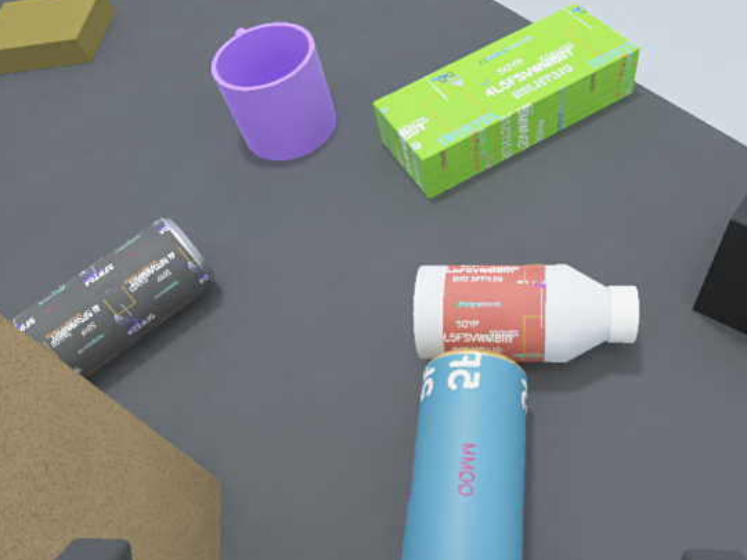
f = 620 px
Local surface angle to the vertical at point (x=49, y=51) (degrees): 0
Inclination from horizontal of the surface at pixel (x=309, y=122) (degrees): 89
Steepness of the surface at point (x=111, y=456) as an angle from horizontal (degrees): 90
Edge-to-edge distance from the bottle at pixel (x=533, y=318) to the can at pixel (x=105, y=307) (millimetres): 140
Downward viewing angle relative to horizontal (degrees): 52
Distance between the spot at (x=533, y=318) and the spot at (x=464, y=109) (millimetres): 177
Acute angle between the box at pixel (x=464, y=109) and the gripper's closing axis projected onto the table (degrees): 29
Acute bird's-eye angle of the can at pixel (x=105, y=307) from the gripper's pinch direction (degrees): 41
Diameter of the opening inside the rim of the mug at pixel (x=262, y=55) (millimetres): 69
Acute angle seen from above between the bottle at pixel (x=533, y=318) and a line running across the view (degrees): 8
